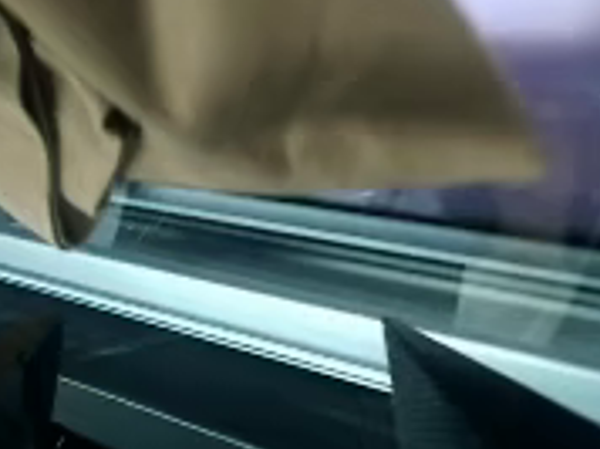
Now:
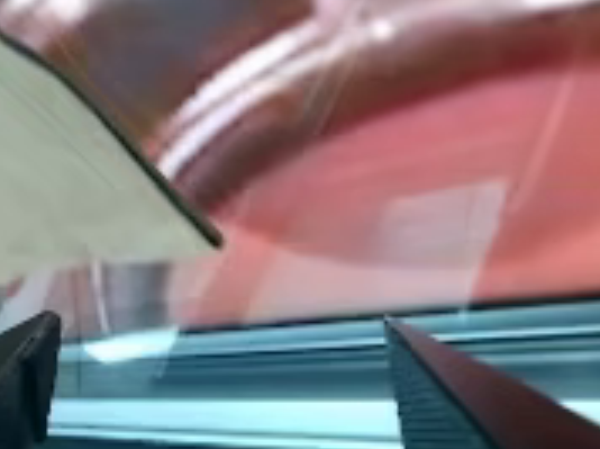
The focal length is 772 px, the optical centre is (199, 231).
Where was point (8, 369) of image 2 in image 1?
on the gripper
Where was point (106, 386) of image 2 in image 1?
[151, 250]
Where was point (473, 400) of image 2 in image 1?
on the gripper
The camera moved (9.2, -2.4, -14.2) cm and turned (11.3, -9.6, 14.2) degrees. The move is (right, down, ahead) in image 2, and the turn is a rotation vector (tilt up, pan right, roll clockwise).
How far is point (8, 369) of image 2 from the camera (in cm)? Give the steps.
Match in image 1: it moves with the camera, so can't triangulate
Depth by eye ≈ 13.5 cm
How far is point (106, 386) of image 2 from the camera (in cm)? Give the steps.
Match in image 1: (151, 250)
Lens distortion: small
Corrected for the turn = (151, 250) rotated by (-11.3, 9.6, -14.2) degrees = (306, 400)
Disparity in x = 306 − 106 = 200 px
Pixels from centre = 306 − 199 = 107 px
Depth = (focal length × move right − pixels from centre × move ahead) / disparity = (772 × 9.2 − 107 × (-14.2)) / 200 = (7102.4 − (-1519.4)) / 200 = 8621.8 / 200 = 43.1 cm
